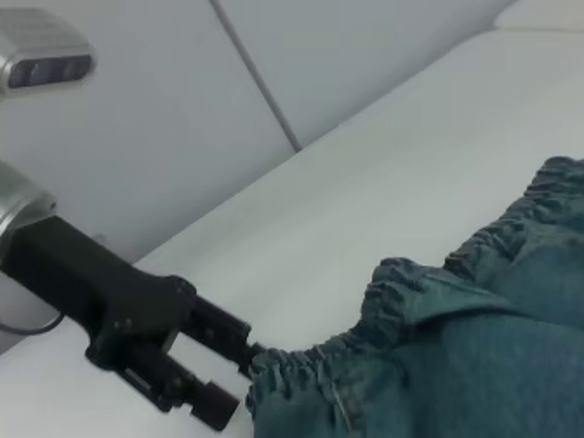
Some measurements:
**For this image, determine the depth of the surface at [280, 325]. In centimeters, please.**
approx. 64.6 centimeters

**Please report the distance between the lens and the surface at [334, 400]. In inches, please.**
approx. 19.9 inches

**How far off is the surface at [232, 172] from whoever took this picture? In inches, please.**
approx. 35.4 inches

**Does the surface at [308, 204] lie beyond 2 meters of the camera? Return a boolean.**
false

